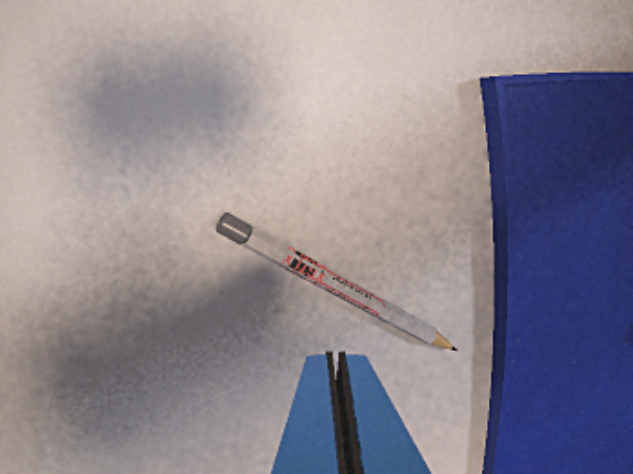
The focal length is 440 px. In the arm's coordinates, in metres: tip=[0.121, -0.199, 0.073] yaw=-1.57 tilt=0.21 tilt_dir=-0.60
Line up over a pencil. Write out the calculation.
Pencil: pixel (328, 280)
Spot straight below the gripper: (293, 265)
Error right in the picture ≈ 0.013 m
Error up in the picture ≈ -0.006 m
Picture right, in the arm's axes = (cos(yaw), sin(yaw)) = (cos(-1.57), sin(-1.57)) = (0.001, -1.000)
Picture up, in the arm's axes = (-sin(yaw), cos(yaw)) = (1.000, 0.001)
Move = error right · picture right + error up · picture up = 0.013 · (0.001, -1.000) + (-0.006) · (1.000, 0.001) = (-0.006, -0.013) m
Target = tip + move = (0.121, -0.199) + (-0.006, -0.013) = (0.115, -0.212) m
Distance to move = √((-0.006)² + (-0.013)²) = 0.014 m
Already lined up (within 0.02 m)? 0.014 < 0.02, so yes
